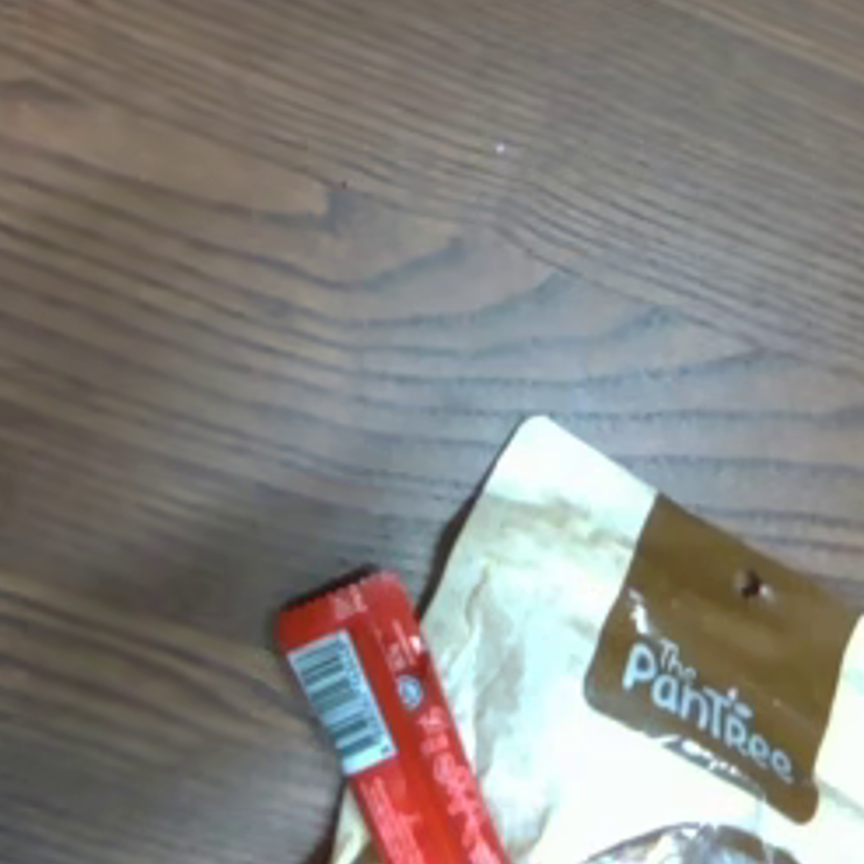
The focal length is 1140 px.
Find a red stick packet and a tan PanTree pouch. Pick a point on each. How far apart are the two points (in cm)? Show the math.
Red stick packet: pixel (348, 634), depth ≈ 28.3 cm
Tan PanTree pouch: pixel (711, 725), depth ≈ 28.6 cm
Offset across the image ≈ 9.4 cm
Depth offset = 28.6 - 28.3 = 0.3 cm
Straight-line distance = sqrt(offset across the image^2 + depth offset^2) = sqrt(9.4^2 + 0.3^2) = 9.4 cm
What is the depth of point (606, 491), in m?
0.31
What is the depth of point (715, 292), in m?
0.33
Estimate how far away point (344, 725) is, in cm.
27.7
